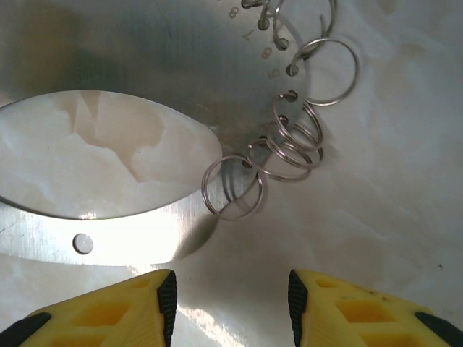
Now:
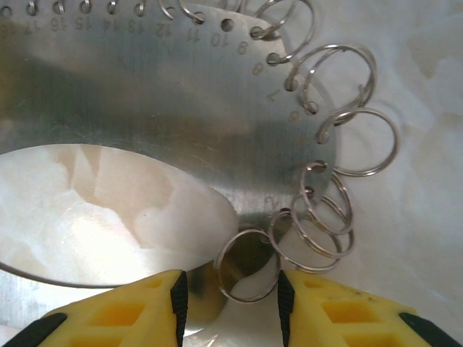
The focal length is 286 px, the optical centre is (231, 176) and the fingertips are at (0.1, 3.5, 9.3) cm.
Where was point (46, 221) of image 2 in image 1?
[53, 163]
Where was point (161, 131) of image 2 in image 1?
[151, 74]
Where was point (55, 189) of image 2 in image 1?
[59, 133]
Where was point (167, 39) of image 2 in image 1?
out of view
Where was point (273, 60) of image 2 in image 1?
[247, 3]
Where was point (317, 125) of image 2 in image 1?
[288, 59]
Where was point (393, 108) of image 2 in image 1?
[355, 40]
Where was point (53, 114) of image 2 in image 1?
[55, 64]
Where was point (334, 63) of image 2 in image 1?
[300, 2]
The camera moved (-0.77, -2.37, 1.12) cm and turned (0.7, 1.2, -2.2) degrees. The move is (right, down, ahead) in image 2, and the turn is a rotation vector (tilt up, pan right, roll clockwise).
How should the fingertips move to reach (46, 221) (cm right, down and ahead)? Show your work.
Match in image 1: (53, 163)
Lens distortion: small
With the camera's turn undone = (53, 163) rotated by (-0.7, -1.2, 2.2) degrees = (45, 159)
Parallax in y = 159 - 221 = -62 px
Pixels from centre = 159 - 176 = -17 px
Depth = (focal length * move down - pixels from centre * move ahead) / parallax = (286 * (-2.37) - (-17) * 1.12) / (-62) = (-677.82 - (-19.04)) / (-62) = -658.78 / (-62) = 10.6 cm
Right of the camera = (x - centre x) * depth / focal length = (46 - 231) * 10.6 / 286 = -6.9 cm
Down from the camera = (y - centre y) * depth / focal length = (221 - 176) * 10.6 / 286 = 1.7 cm
From the fingertips = (right, down, depth) - fingertips = (-6.9, 1.7, 10.6) - (0.1, 3.5, 9.3) = (-7.0, -1.8, 1.3) cm
Between the fingers? no
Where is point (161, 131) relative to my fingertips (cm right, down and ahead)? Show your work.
Match in image 1: (151, 74)
Lens distortion: small
With the camera's turn undone = (151, 74) rotated by (-0.7, -1.2, 2.2) degrees = (149, 74)
Parallax in y = 74 - 131 = -57 px
Pixels from centre = 74 - 176 = -102 px
Depth = (focal length * move down - pixels from centre * move ahead) / parallax = (286 * (-2.37) - (-102) * 1.12) / (-57) = (-677.82 - (-114.24)) / (-57) = -563.58 / (-57) = 9.9 cm
Right of the camera = (x - centre x) * depth / focal length = (161 - 231) * 9.9 / 286 = -2.4 cm
Down from the camera = (y - centre y) * depth / focal length = (131 - 176) * 9.9 / 286 = -1.6 cm
From the fingertips = (right, down, depth) - fingertips = (-2.4, -1.6, 9.9) - (0.1, 3.5, 9.3) = (-2.5, -5.1, 0.6) cm
Between the fingers? no
